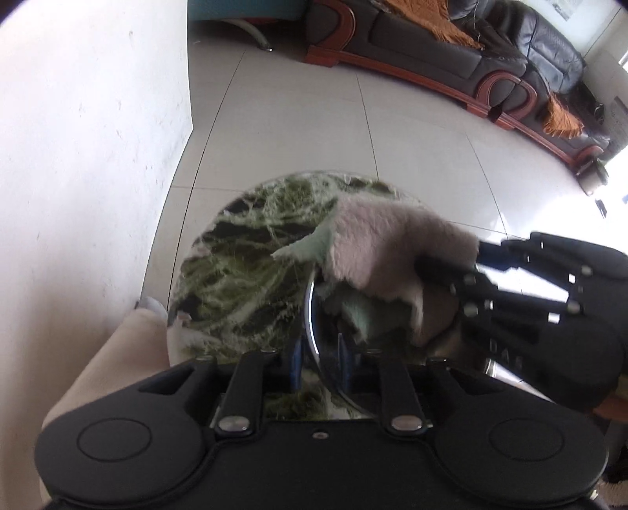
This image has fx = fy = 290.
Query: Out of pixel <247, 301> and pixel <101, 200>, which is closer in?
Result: Pixel <247, 301>.
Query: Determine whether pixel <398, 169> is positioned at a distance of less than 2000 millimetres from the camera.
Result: Yes.
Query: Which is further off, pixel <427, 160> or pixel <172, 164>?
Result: Pixel <427, 160>.
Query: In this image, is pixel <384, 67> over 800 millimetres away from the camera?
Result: Yes.
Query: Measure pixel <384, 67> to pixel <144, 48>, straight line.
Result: About 1240 millimetres.
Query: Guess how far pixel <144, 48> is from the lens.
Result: About 370 millimetres.
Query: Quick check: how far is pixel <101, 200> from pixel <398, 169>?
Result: About 946 millimetres.
